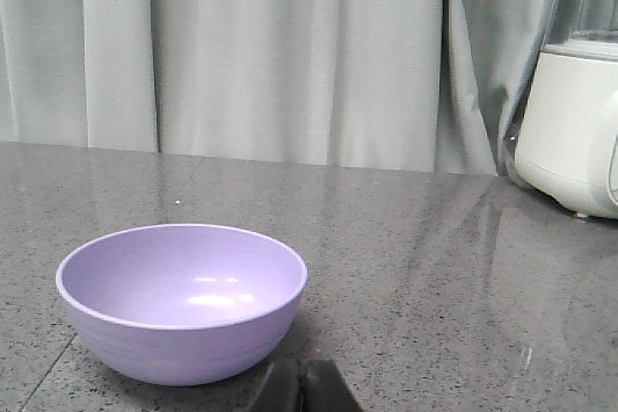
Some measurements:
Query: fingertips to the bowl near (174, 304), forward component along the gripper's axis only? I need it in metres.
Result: About 0.224 metres.
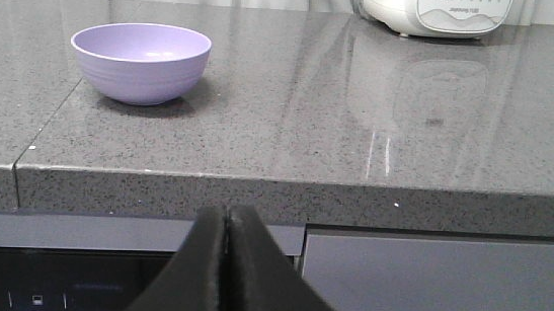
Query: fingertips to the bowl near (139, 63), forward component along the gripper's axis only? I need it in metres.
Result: About 0.313 metres.
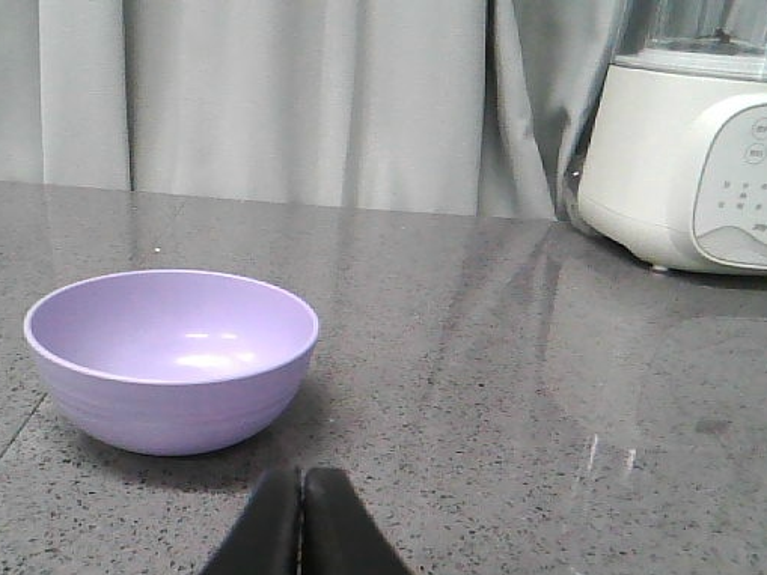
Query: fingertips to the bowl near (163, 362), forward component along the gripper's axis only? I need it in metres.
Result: About 0.259 metres.
